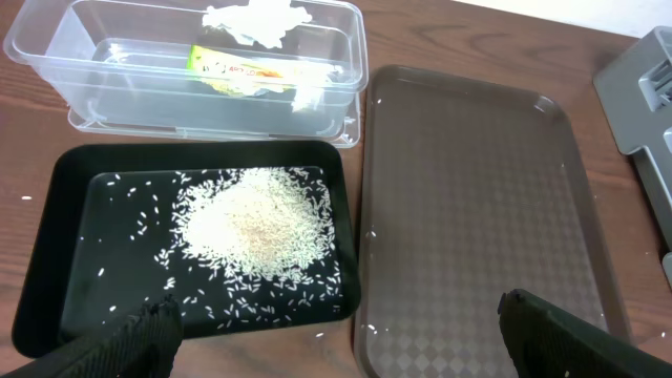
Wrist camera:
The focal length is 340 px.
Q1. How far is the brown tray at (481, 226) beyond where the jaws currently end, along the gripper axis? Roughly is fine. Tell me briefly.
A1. Close to 27 cm.

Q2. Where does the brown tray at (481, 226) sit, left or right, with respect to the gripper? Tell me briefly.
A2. Looks like right.

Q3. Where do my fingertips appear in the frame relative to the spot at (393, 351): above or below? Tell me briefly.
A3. In the frame, the fingertips are above the spot at (393, 351).

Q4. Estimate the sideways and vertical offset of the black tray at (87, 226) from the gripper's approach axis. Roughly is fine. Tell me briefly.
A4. Shift 24 cm left and 10 cm down.

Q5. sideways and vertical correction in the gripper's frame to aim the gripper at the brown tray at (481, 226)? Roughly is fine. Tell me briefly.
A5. You'd move 17 cm right and 14 cm down.

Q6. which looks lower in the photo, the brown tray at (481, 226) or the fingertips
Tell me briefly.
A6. The fingertips are lower in the photo.

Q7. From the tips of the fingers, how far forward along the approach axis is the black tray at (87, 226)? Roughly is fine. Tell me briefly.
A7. Something like 21 cm.

